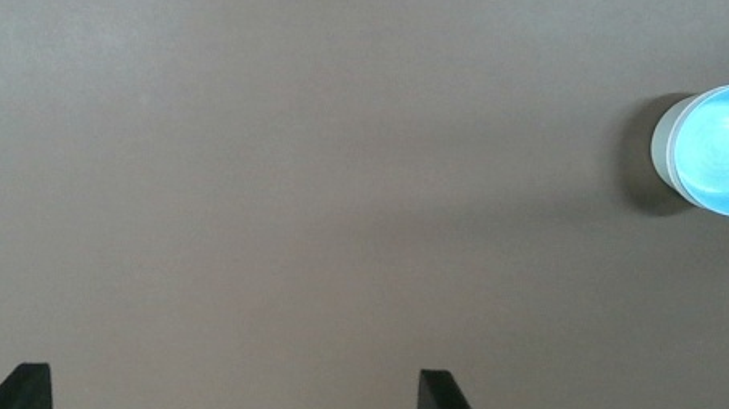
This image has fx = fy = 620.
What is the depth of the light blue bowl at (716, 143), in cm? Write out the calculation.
Physical size ≈ 11.6 cm
Opposite edges: (717, 89), (717, 212)
Size in pixels = 212 - 89 = 123 px
Depth = focal length × physical size / size in pixels = 620 × 11.6 / 123 = 58.5 cm
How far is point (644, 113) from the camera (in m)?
0.609
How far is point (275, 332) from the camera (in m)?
0.641
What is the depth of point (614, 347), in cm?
64.3
